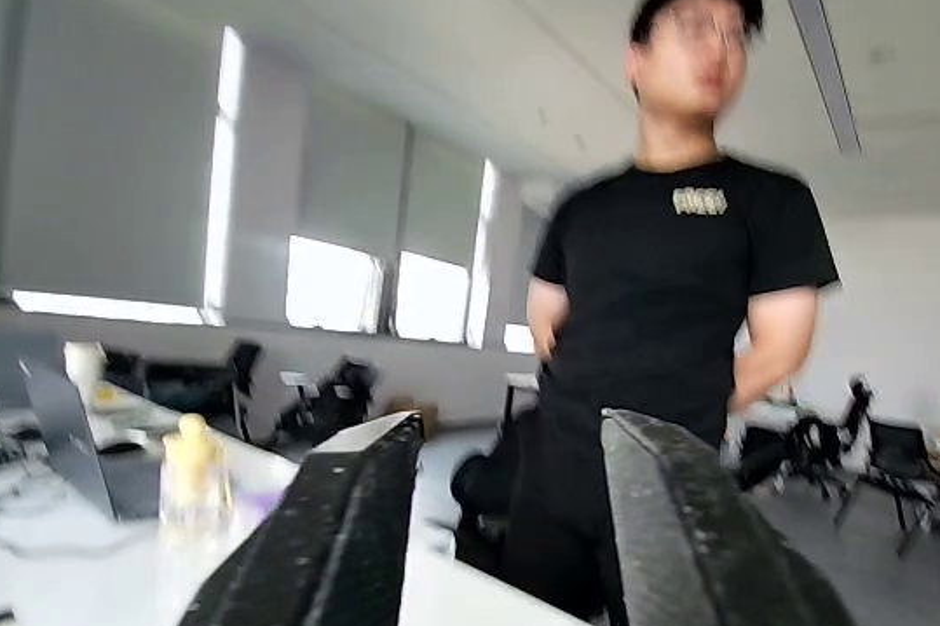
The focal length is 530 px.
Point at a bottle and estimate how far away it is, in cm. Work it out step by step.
Position in the image: (194, 513)
Endpoints: (196, 415), (196, 537)
Size in pixels = 537 - 415 = 122 px
Real size ≈ 18.2 cm
Distance from the camera = focal length · real size / size in pixels = 530 · 18.2 / 122 = 79.1 cm
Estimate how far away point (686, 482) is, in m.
0.069
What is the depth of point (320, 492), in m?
0.069
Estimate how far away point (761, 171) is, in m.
0.845
